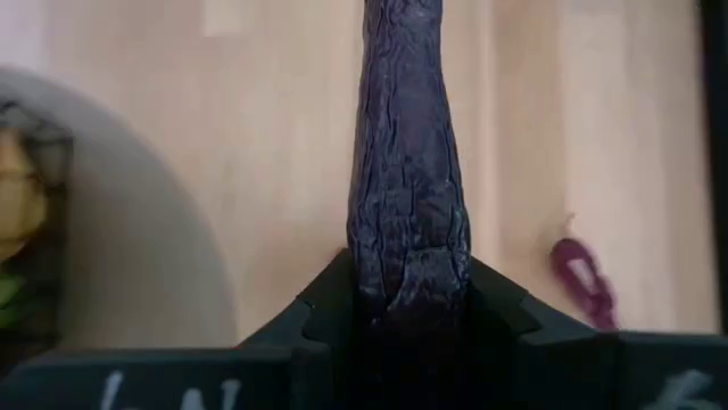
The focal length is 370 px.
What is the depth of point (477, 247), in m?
0.23
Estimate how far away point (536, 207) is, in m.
0.23
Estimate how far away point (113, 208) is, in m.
0.21
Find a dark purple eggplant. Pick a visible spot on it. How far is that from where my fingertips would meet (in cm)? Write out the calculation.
Where the fingertips would meet: at (398, 266), depth ≈ 10.9 cm
Dark purple eggplant: at (407, 227), depth ≈ 7.7 cm
Ahead = object depth − fingertip depth = 7.7 − 10.9 = -3.2 cm
Right of the fingertips ≈ -0.1 cm
Down from the fingertips ≈ -1.4 cm
Straight-line distance = √(ahead² + right² + down²) = √((-3.2)² + (-0.1)² + (-1.4)²) = 3.5 cm
